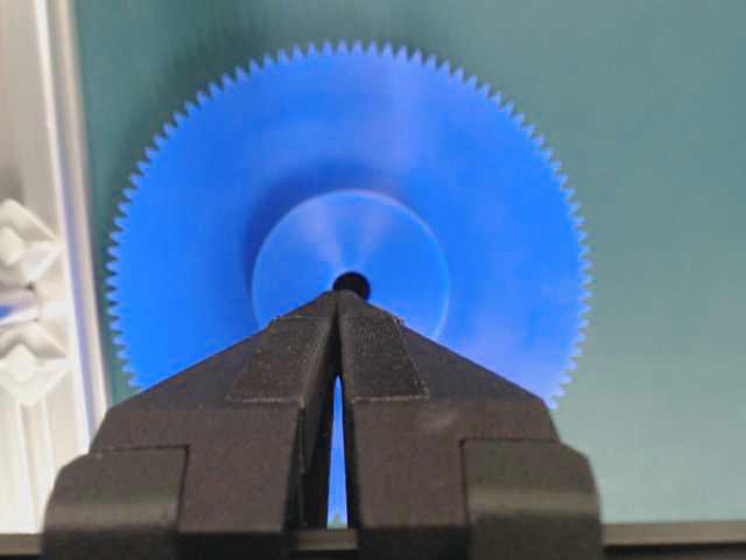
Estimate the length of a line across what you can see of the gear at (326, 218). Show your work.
Physical size ~ 15.0 cm
Opposite edges: (122, 210), (578, 228)
Size in pixels = sqrt((578 - 122)**2 + (228 - 210)**2) = 456 px
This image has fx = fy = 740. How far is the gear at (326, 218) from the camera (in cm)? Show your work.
Distance from the camera = focal length * physical size / size in pixels = 740 * 15.0 / 456 = 24.3 cm
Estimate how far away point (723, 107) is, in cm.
25.8
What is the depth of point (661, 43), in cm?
25.6
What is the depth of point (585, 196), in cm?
25.8
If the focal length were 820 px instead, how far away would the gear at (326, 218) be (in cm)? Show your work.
Distance from the camera = focal length * physical size / size in pixels = 820 * 15.0 / 456 = 27.0 cm
